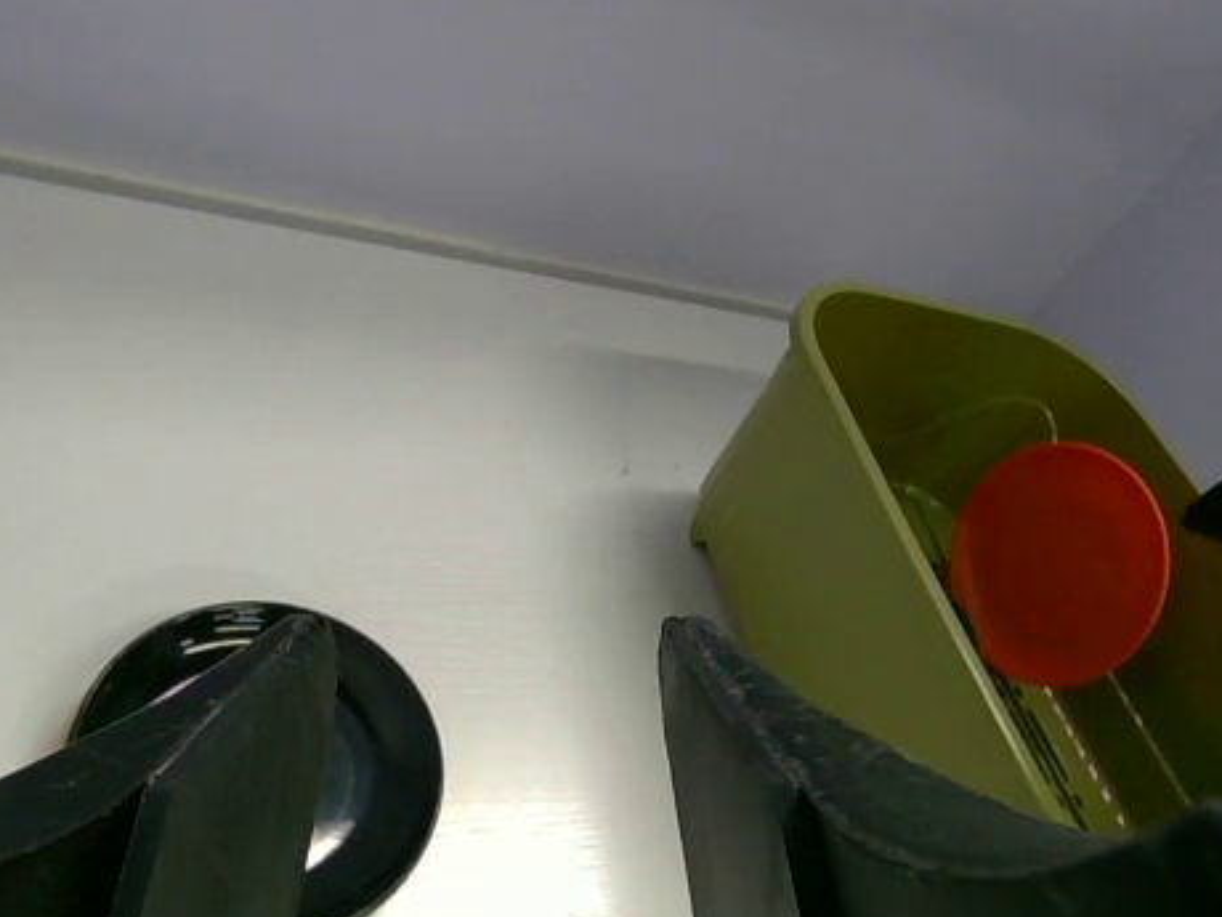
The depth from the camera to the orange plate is 62.1 centimetres.
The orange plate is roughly 13.3 centimetres across.
